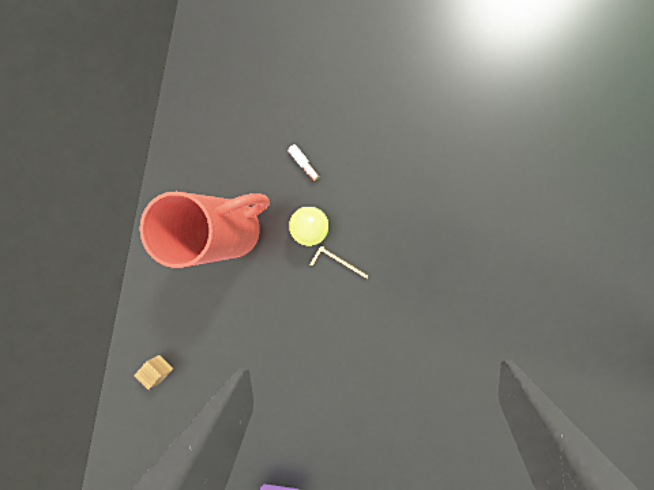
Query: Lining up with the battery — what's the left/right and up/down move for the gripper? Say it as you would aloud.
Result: seventy-three millimetres to the left, twenty-two millimetres up
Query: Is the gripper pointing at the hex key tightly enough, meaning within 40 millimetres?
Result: no
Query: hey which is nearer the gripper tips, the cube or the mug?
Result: the mug
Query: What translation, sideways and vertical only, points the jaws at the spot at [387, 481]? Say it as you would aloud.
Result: seventeen millimetres to the right, three hundred twenty-five millimetres down
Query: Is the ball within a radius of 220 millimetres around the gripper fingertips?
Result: no
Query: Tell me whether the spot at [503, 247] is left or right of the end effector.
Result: right
